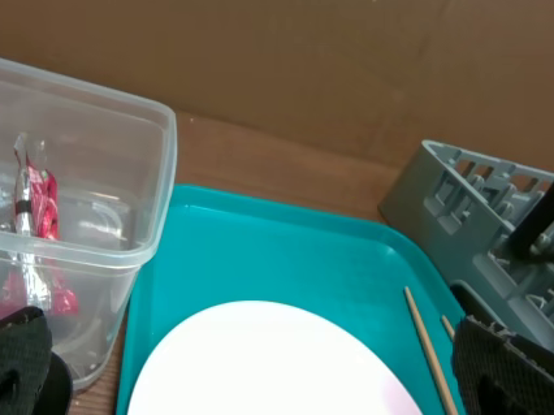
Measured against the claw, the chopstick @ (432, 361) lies right.
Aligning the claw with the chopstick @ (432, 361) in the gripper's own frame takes 14.5 centimeters right and 20.7 centimeters down.
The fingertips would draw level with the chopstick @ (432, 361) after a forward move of 17.1 centimeters.
